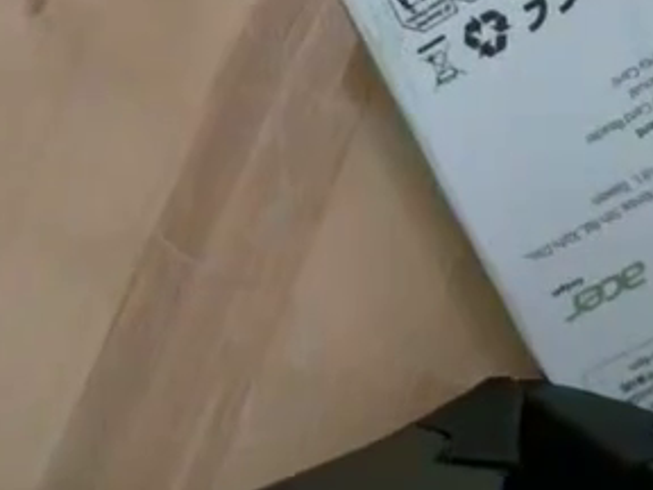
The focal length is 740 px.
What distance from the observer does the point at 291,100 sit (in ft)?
0.42

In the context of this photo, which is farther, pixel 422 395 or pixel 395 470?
pixel 422 395

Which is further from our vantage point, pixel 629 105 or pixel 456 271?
pixel 456 271

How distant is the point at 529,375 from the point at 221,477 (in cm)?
4.9

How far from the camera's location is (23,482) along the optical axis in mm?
110

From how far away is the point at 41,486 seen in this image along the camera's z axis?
0.361ft

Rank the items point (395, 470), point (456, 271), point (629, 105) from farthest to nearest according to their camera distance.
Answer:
point (456, 271)
point (629, 105)
point (395, 470)

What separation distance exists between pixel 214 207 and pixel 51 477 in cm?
4.6

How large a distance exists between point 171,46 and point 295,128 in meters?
0.03

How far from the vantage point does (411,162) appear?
0.12 meters

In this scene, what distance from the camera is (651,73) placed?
97mm

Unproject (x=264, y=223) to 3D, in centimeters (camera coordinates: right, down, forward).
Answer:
(-0.9, -0.3, 12.1)

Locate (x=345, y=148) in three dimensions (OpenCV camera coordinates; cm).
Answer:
(0.4, -1.6, 12.4)

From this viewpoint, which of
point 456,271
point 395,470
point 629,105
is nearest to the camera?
point 395,470

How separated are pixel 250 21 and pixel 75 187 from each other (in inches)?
1.58

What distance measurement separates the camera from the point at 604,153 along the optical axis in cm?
9.9

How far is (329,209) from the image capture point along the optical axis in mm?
121

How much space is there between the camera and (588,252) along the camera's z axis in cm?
9.9

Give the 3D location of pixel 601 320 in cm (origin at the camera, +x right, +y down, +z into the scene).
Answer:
(3.8, 1.1, 9.7)

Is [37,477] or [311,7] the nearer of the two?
[37,477]

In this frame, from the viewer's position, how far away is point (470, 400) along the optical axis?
0.09 m

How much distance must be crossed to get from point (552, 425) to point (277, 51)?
0.08 metres

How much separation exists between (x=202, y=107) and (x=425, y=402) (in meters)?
0.06
